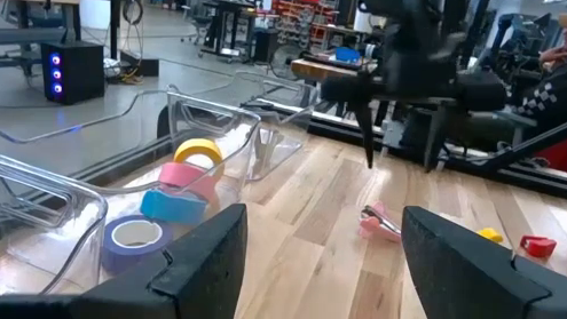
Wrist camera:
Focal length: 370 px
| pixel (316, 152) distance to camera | 683 mm. |
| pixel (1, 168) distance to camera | 275 mm. |
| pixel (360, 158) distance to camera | 693 mm. |
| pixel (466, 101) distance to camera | 372 mm. |
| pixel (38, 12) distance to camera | 3646 mm. |
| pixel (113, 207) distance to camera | 415 mm. |
